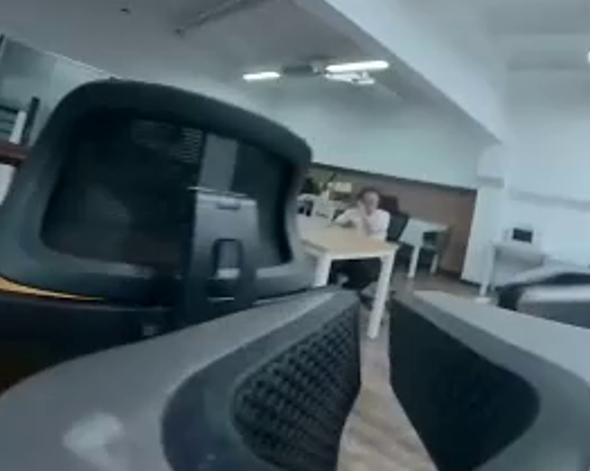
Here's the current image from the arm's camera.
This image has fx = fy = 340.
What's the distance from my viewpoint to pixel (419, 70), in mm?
approx. 2539 mm
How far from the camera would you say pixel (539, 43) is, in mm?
approx. 3182 mm
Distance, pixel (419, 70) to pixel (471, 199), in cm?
approx. 312.4 cm
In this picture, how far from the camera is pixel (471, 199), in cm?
approx. 497.0 cm
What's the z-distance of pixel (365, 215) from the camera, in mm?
approx. 3412 mm
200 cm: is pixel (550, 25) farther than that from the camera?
yes
